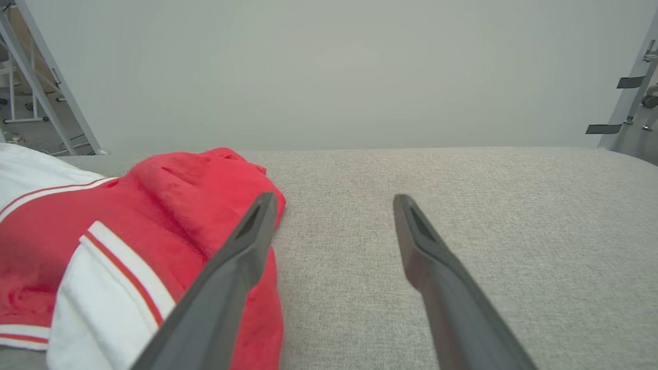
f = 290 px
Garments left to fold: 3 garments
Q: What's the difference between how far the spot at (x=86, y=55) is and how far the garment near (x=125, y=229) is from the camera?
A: It's 39.4 centimeters deeper.
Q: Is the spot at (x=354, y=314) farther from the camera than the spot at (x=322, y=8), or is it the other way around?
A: The spot at (x=322, y=8) is further away.
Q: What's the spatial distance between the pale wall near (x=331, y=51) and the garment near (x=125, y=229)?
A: roughly 46.4 centimeters
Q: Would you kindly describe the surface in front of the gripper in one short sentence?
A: It is a flat, light grey-beige surface with a fine, speckled texture.
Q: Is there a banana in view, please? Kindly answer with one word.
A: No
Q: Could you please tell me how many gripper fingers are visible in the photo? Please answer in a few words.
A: Two gripper fingers.
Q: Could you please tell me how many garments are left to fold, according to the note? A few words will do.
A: 3 garments
